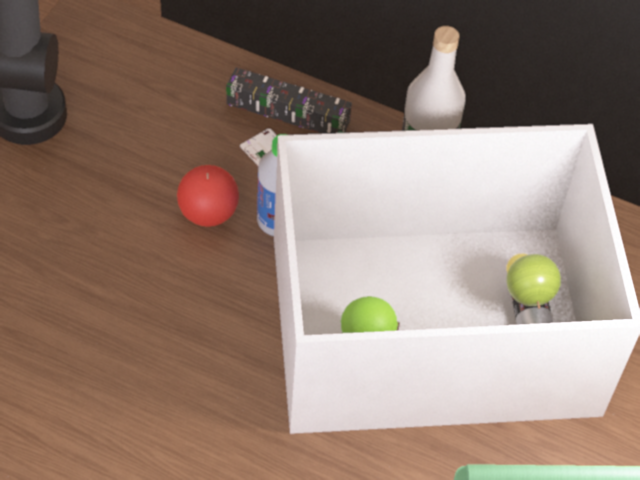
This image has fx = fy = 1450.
From the lens, pixel [309, 259] is about 1.97 metres away.
Pixel [547, 189] sits 1.94 metres from the camera.
The real-world distance between pixel [407, 344] and the box at [287, 102] is approximately 0.54 metres.
The estimated depth of the box at [287, 102] from the camera is 2.07 metres.
The estimated distance from pixel [359, 267] to pixel [309, 259] is 0.07 metres.
In camera coordinates, pixel [464, 173] has a depth of 1.89 metres.
